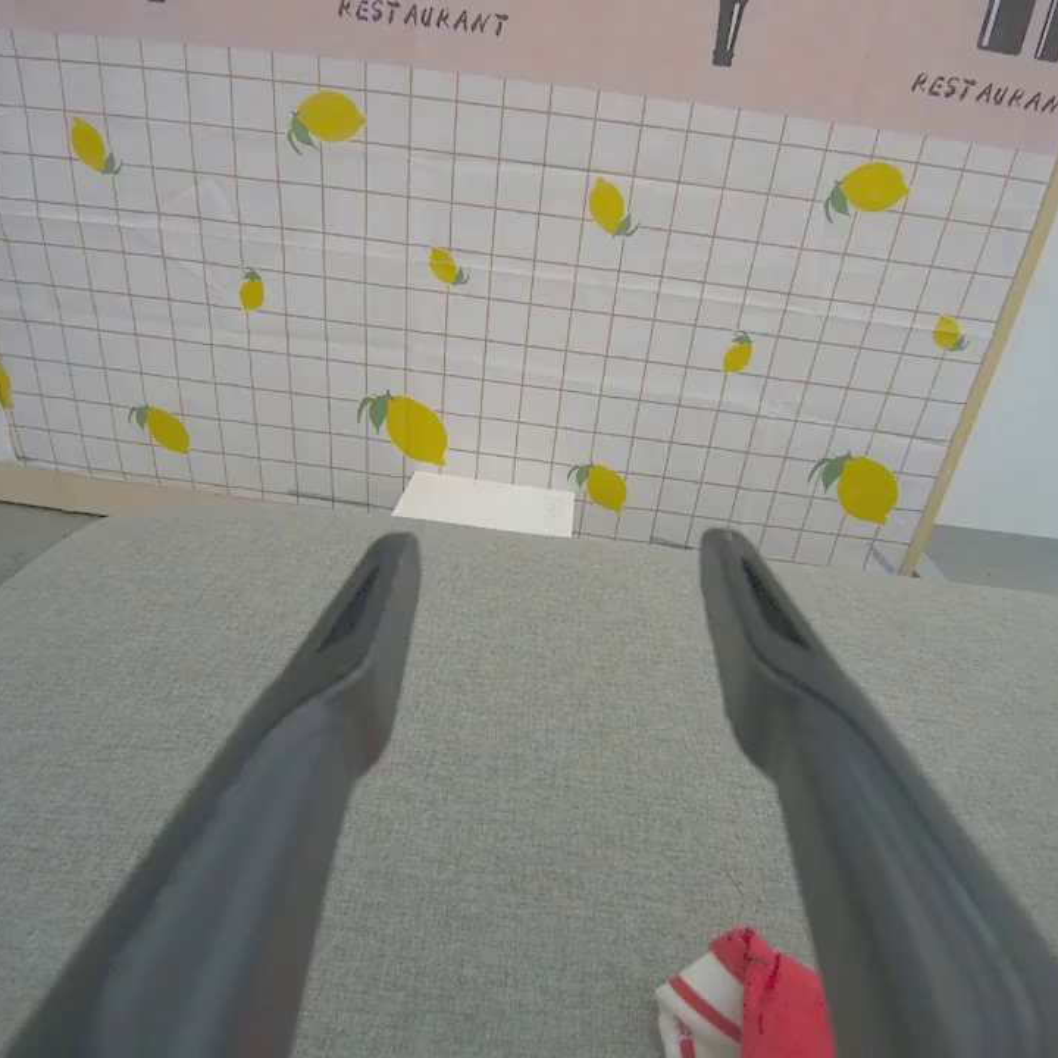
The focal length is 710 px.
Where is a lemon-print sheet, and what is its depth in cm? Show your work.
Position in the image: (351, 274)
Opposite edges: (447, 471), (492, 79)
Span in the image = sqrt((492 - 447)^2 + (471 - 79)^2) = 395 px
Real span: about 46.5 cm
Depth = focal length * real span / span in the image = 710 * 46.5 / 395 = 83.6 cm
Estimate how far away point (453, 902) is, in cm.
22.3
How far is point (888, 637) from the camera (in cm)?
37.2
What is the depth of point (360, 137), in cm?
78.3
